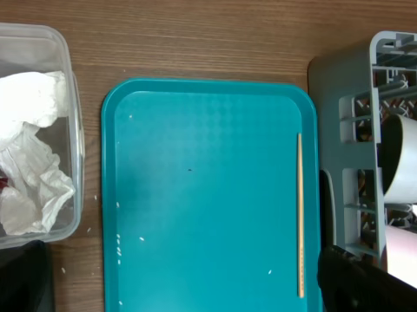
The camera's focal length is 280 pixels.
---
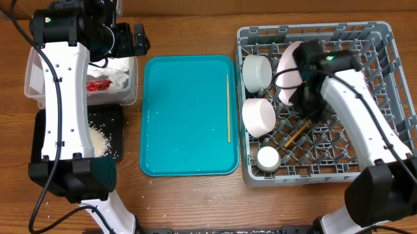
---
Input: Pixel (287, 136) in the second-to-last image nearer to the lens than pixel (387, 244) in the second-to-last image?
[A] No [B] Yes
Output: A
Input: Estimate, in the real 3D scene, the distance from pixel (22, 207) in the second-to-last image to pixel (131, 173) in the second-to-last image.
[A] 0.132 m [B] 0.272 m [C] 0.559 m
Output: A
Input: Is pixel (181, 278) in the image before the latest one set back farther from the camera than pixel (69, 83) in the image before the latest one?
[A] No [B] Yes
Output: B
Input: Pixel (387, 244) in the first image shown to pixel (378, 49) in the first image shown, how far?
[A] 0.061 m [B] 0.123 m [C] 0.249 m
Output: C
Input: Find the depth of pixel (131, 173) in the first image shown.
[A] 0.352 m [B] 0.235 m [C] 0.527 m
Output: A
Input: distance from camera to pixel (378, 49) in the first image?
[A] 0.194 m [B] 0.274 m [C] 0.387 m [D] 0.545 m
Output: C
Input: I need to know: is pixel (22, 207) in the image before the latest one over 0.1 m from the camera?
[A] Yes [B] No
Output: A
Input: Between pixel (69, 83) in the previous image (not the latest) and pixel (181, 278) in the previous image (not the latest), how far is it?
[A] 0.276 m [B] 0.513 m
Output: A
